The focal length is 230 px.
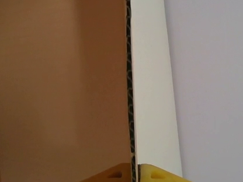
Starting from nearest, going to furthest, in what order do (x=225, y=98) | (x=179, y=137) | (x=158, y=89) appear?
(x=158, y=89) < (x=225, y=98) < (x=179, y=137)

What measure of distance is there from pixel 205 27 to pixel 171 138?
251mm

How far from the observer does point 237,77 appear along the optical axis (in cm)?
46.3

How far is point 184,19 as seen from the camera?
0.482 meters

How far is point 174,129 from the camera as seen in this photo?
53.0 centimetres

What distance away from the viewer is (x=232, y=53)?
1.491 feet

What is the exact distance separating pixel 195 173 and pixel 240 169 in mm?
112

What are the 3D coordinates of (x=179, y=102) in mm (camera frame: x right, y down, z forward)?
(140, 29, 540)

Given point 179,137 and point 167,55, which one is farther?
point 179,137

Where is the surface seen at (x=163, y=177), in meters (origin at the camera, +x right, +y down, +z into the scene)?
(0.015, 0.030, 0.078)

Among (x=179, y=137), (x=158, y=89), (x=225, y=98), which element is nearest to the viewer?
(x=158, y=89)

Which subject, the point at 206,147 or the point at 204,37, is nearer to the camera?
the point at 204,37

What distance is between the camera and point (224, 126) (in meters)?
0.505

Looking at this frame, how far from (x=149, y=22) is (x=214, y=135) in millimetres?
307

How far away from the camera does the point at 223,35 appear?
45.3 cm

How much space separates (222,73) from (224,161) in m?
0.214

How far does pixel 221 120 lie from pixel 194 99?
0.251 ft

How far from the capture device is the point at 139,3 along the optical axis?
357mm

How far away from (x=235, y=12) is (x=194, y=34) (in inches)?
3.45

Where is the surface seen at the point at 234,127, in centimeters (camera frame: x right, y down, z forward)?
(25.4, 8.2, 49.5)

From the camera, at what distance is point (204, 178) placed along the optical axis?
567 millimetres

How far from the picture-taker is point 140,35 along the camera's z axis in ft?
1.182
